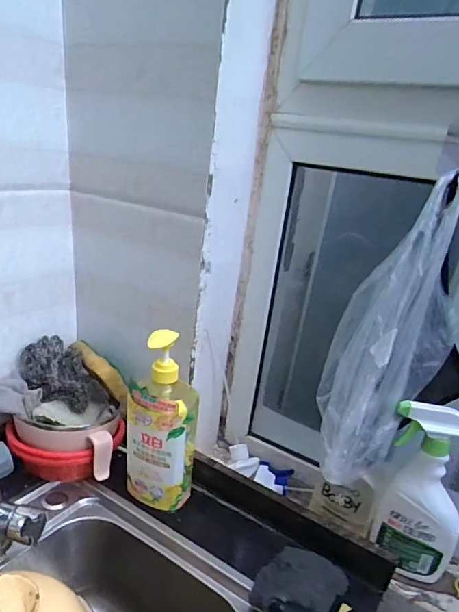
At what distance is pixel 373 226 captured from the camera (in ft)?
3.523

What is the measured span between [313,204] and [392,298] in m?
0.811

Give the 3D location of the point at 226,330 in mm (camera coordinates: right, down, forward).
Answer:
(-6, 46, 726)

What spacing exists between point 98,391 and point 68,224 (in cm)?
26.6

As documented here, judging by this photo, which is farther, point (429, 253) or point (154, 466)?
point (154, 466)

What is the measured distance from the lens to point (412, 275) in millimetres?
517

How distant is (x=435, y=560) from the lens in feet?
1.766

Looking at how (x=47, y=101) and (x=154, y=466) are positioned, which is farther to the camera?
(x=47, y=101)

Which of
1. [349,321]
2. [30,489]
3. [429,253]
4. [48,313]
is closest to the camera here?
[429,253]

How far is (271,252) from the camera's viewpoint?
0.675 meters

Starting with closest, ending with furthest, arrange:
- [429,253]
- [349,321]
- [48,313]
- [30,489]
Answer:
1. [429,253]
2. [349,321]
3. [30,489]
4. [48,313]

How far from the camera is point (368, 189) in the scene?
3.600ft

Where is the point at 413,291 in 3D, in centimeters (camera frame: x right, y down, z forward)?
(20.5, -1.1, 52.0)

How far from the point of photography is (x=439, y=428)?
20.43 inches

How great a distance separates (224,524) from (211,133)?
52.2cm

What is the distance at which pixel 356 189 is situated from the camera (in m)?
1.139

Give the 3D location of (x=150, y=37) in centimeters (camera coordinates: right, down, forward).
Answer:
(-9.6, -30.8, 60.1)

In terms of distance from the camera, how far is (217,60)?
547 mm

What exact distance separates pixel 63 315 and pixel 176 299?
23.4 centimetres

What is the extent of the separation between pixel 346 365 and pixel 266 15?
0.419 meters

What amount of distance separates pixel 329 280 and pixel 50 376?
31.77 inches

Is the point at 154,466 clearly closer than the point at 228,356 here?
Yes

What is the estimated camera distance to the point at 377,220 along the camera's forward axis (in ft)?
3.461
